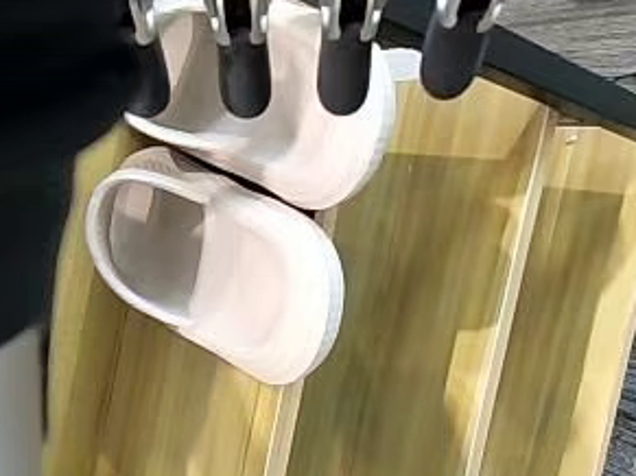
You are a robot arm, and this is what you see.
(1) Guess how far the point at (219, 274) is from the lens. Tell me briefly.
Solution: 360 millimeters from the camera.
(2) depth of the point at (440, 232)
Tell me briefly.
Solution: 506 millimeters or so.
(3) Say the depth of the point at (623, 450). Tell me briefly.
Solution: I'd estimate 672 millimeters.
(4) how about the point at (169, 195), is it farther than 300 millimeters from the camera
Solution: Yes
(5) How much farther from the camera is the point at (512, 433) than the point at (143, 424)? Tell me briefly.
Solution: Estimated 180 millimeters.
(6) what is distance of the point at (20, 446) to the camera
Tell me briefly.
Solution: Around 58 millimeters.
